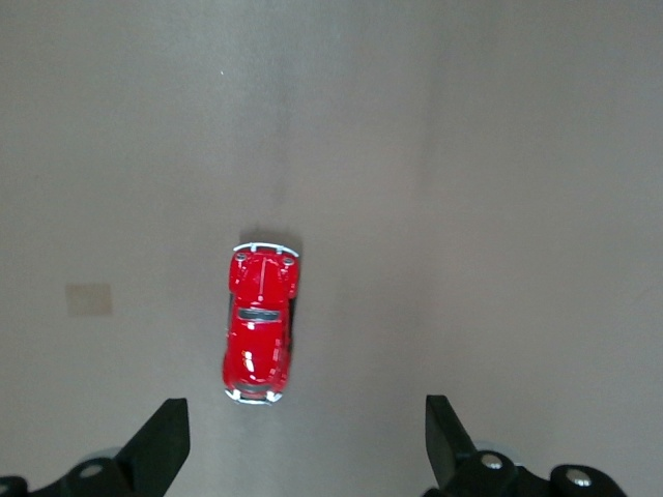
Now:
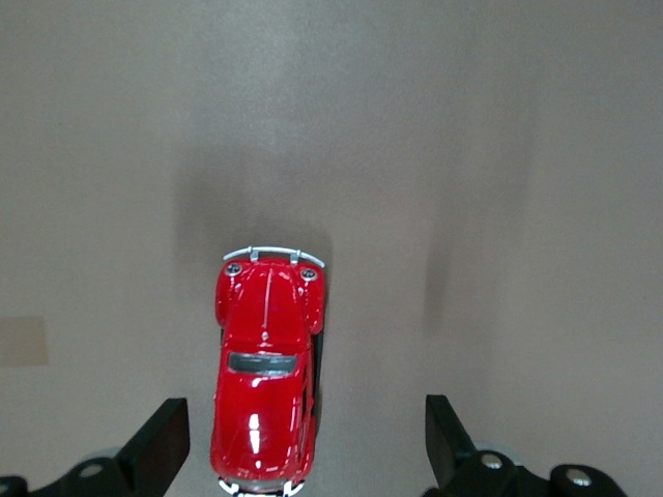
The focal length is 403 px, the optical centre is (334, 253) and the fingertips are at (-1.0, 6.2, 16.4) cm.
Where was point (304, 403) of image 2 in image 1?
[283, 340]
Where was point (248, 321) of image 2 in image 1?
[250, 289]
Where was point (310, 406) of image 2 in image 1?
[287, 343]
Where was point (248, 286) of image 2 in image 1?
[250, 267]
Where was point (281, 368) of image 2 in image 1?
[270, 318]
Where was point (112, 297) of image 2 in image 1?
[156, 272]
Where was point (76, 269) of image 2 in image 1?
[132, 253]
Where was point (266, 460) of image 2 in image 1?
[257, 375]
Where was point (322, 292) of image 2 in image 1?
[296, 272]
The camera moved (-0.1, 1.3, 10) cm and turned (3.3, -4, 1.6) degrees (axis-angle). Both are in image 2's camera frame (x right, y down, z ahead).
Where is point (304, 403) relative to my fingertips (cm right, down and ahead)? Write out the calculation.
Match in image 1: (283, 340)
Lens distortion: small
With the camera's turn undone = (283, 340) rotated by (-3.3, 4, -1.6) degrees = (314, 365)
Parallax in y = 365 − 403 = -38 px
Pixels from centre = 365 − 253 = 112 px
Depth = (focal length × move down − pixels from centre × move ahead) ÷ parallax = (403 × 1.3 − 112 × 10) ÷ (-38) = (523.9 − 1120) ÷ (-38) = -596.1 ÷ (-38) = 15.7 cm
Right of the camera = (x − centre x) × depth ÷ focal length = (304 − 334) × 15.7 ÷ 403 = -1.2 cm
Down from the camera = (y − centre y) × depth ÷ focal length = (403 − 253) × 15.7 ÷ 403 = 5.8 cm
From the fingertips = (right, down, depth) − fingertips = (-1.2, 5.8, 15.7) − (-1.0, 6.2, 16.4) = (-0.2, -0.4, -0.7) cm
Would the fingertips close on that exact spot? yes
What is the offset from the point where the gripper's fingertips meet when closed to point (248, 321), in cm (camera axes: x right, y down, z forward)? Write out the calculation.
Match in image 1: (250, 289)
Lens distortion: small
With the camera's turn undone = (250, 289) rotated by (-3.3, 4, -1.6) degrees = (280, 314)
Parallax in x = 280 − 248 = 32 px
Pixels from centre = 280 − 334 = -54 px
Depth = (focal length × move right − pixels from centre × move ahead) ÷ parallax = (403 × (-0.1) − (-54) × 10) ÷ 32 = (-40.3 − (-540)) ÷ 32 = 499.7 ÷ 32 = 15.6 cm
Right of the camera = (x − centre x) × depth ÷ focal length = (248 − 334) × 15.6 ÷ 403 = -3.3 cm
Down from the camera = (y − centre y) × depth ÷ focal length = (321 − 253) × 15.6 ÷ 403 = 2.6 cm
From the fingertips = (right, down, depth) − fingertips = (-3.3, 2.6, 15.6) − (-1.0, 6.2, 16.4) = (-2.3, -3.6, -0.8) cm
Would the fingertips close on that exact spot? no
